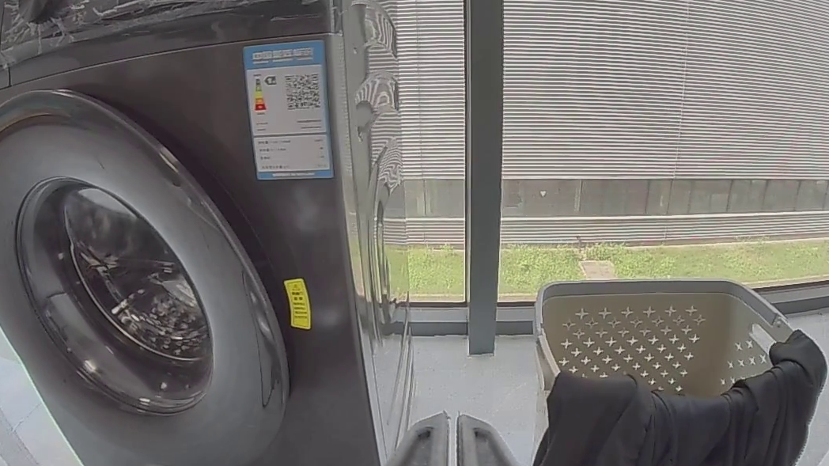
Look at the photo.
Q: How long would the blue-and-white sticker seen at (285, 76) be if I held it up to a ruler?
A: The maximum extent of the blue-and-white sticker seen at (285, 76) is roughly 0.107 m.
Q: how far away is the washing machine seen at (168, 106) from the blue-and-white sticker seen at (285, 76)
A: The real-world distance between the blue-and-white sticker seen at (285, 76) and the washing machine seen at (168, 106) is approximately 0.112 m.
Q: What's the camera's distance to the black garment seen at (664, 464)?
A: The camera sees the black garment seen at (664, 464) at a depth of 0.379 m.
